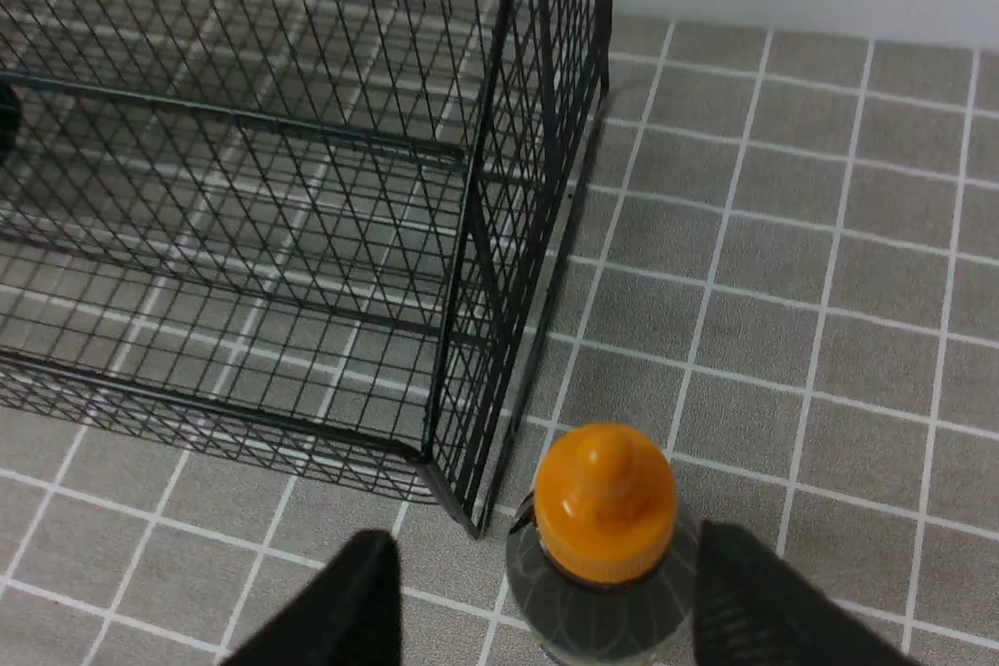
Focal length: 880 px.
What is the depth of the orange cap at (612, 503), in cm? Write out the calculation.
Actual size ~ 3.1 cm
Endpoints: (534, 503), (677, 503)
Size in pixels = 677 - 534 = 143 px
Depth = focal length * actual size / size in pixels = 880 * 3.1 / 143 = 19.1 cm
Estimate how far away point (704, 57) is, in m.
0.439
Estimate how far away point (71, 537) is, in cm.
36.1
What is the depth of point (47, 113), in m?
0.459
